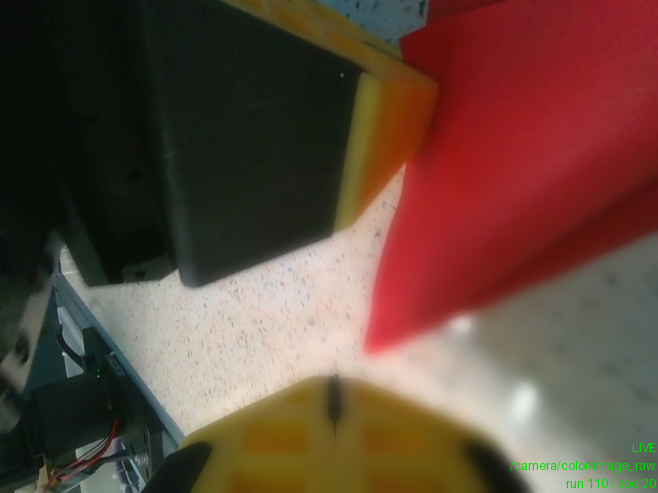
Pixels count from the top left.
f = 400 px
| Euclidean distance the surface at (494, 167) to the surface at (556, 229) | 2 centimetres. |
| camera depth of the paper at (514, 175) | 9 centimetres. |
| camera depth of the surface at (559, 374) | 9 centimetres. |
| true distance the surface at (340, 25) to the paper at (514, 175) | 5 centimetres. |
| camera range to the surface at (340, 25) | 8 centimetres. |
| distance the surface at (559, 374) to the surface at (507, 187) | 4 centimetres. |
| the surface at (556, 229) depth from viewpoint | 8 centimetres. |
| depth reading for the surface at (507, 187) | 9 centimetres. |
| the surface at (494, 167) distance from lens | 9 centimetres. |
